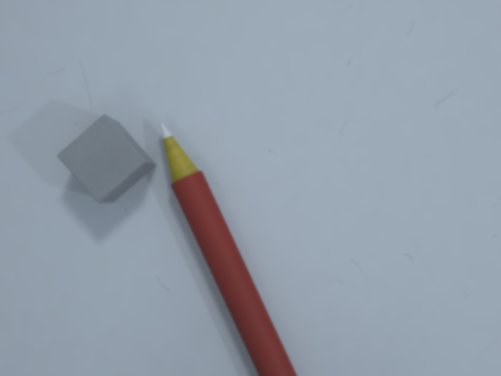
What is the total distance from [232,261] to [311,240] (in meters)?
0.04

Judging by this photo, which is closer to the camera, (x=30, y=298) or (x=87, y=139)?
(x=87, y=139)

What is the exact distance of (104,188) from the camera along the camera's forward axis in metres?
0.20

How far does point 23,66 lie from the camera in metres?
0.22

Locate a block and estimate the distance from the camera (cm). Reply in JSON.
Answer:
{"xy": [106, 160], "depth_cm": 19.9}

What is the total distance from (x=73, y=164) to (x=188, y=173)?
0.04 m

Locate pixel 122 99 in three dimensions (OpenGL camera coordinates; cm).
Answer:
(-5.3, 3.6, -22.3)

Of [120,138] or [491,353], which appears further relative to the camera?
[491,353]

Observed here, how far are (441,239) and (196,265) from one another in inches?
3.97

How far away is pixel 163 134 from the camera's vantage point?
0.702 ft

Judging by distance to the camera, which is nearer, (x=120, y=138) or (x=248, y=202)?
(x=120, y=138)

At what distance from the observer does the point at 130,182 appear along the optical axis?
0.21 meters

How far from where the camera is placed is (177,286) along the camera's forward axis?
0.727 feet

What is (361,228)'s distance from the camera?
222 mm

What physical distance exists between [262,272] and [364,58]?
0.10 meters

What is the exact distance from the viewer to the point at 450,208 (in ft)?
0.73

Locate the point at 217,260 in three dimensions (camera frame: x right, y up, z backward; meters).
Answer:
(-0.013, -0.028, -0.208)

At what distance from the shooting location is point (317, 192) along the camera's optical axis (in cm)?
22.2
